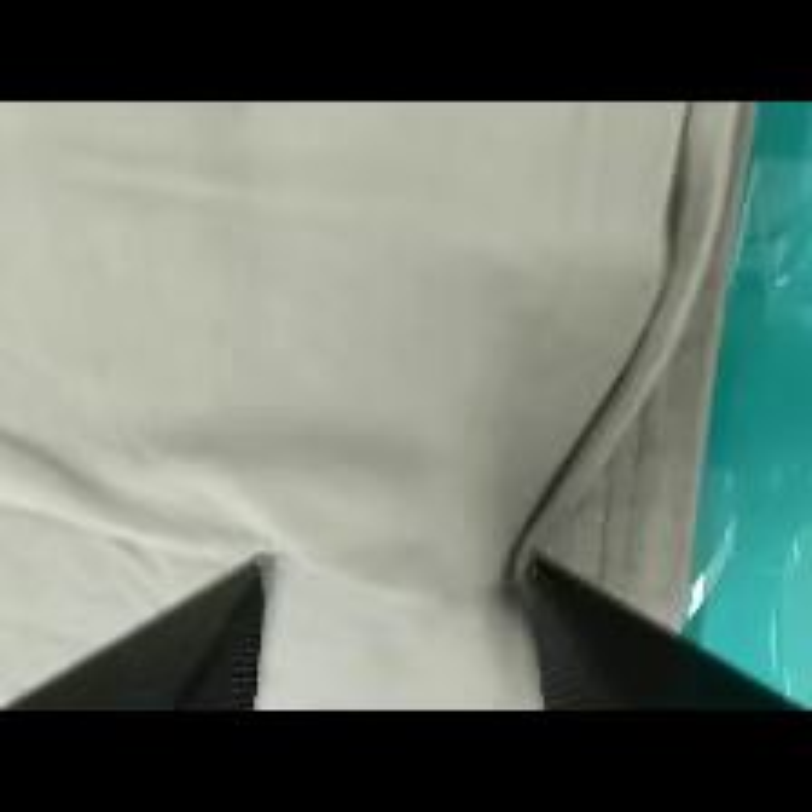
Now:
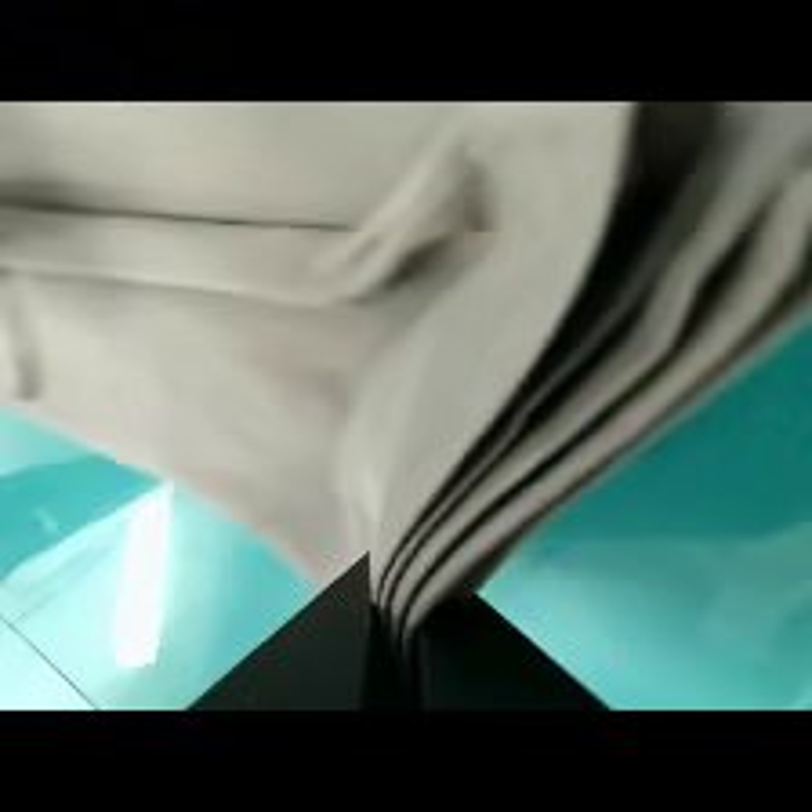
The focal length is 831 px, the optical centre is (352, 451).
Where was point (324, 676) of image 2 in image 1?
on the gripper
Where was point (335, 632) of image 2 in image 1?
on the gripper
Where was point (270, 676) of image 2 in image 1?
on the gripper
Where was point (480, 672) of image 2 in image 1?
on the gripper
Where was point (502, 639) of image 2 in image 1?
on the gripper
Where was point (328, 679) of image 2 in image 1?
on the gripper
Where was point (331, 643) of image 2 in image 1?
on the gripper
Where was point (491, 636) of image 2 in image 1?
on the gripper
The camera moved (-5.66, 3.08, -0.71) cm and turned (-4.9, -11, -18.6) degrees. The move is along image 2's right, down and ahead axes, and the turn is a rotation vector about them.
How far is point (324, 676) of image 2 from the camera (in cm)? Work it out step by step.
Same point in image 1: it moves with the camera, so can't triangulate
Depth ~ 11.3 cm
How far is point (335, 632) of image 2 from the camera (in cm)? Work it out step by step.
Same point in image 1: it moves with the camera, so can't triangulate
Depth ~ 12.6 cm
